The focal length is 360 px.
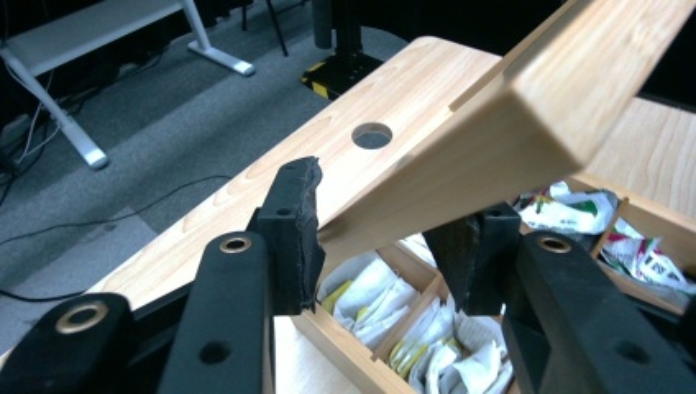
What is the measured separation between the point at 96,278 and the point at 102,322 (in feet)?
4.315

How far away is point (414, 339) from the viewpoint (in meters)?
0.230

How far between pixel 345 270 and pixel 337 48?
1.490 metres

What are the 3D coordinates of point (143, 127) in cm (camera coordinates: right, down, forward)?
(-90.8, -31.2, 157.4)

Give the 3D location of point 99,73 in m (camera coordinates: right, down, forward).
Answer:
(-1.249, -0.625, 1.774)

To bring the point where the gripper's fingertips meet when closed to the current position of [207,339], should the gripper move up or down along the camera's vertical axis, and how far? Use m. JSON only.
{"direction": "down", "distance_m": 0.019}

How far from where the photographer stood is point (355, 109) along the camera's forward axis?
475mm

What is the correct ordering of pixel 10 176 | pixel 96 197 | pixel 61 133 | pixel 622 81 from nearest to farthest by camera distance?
pixel 622 81
pixel 96 197
pixel 10 176
pixel 61 133

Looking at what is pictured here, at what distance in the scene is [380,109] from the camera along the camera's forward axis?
1.545 feet

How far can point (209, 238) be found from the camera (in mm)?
359

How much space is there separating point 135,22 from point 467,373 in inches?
78.27

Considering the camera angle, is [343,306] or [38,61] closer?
[343,306]

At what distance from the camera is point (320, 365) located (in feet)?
0.903

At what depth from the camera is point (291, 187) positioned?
96mm

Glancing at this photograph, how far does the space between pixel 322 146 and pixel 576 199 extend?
0.269 metres

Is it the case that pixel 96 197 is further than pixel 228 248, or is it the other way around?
pixel 96 197

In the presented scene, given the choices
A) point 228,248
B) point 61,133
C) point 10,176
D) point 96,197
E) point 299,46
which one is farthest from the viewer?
point 299,46

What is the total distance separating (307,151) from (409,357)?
0.896 feet

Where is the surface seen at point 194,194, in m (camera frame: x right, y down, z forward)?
(-0.561, -0.011, 1.299)

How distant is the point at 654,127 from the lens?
0.412 meters

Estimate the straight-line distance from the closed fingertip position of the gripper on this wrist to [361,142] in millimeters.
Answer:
332

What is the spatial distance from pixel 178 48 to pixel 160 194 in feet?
3.626

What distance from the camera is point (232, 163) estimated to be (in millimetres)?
1389

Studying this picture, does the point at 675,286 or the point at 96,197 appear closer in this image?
the point at 675,286

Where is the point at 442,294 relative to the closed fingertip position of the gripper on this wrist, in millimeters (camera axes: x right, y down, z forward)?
(55, 65, 132)

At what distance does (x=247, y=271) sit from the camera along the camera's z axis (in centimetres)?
6.7

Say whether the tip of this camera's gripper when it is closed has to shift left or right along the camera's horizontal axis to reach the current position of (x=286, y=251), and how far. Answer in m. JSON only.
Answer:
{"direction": "left", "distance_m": 0.024}
